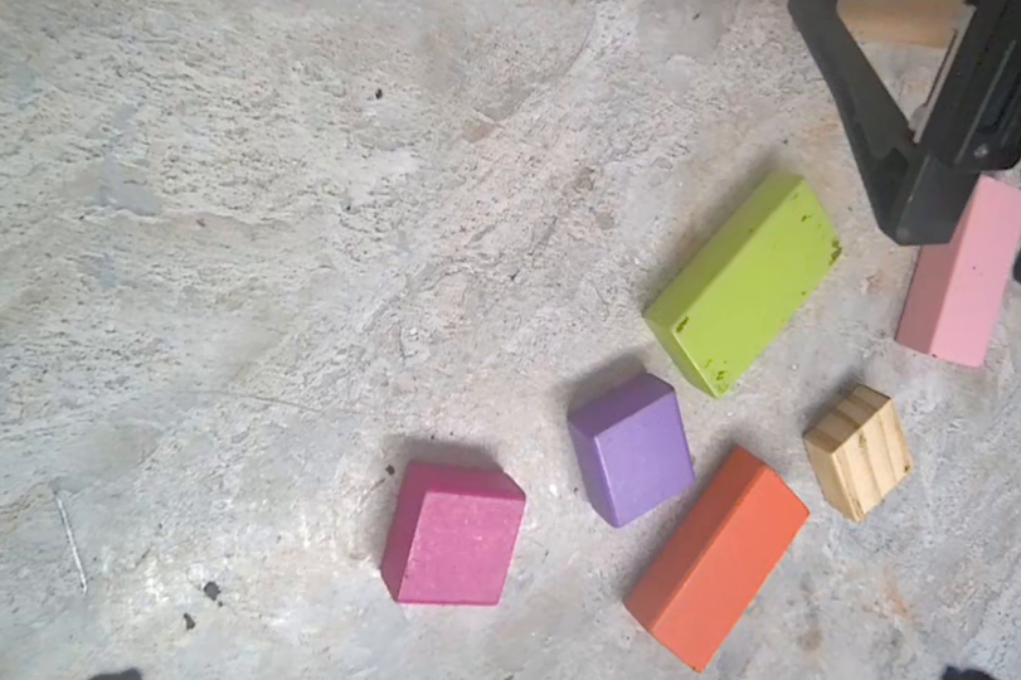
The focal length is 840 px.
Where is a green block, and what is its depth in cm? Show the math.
Pixel: (753, 273)
Endpoints: (676, 363), (819, 203)
Span in the image = √((819 − 676)² + (363 − 203)²) = 215 px
True span ≈ 6.2 cm
Distance from the camera = focal length × true span / span in the image = 840 × 6.2 / 215 = 24.2 cm
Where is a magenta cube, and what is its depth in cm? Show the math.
Pixel: (460, 505)
Endpoints: (392, 523), (511, 551)
Span in the image = √((511 − 392)² + (551 − 523)²) = 122 px
True span ≈ 3.2 cm
Distance from the camera = focal length × true span / span in the image = 840 × 3.2 / 122 = 22.0 cm
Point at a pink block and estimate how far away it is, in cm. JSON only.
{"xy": [963, 273], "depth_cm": 29.0}
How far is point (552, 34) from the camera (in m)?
0.221
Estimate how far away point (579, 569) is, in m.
0.255
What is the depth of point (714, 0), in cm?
24.2
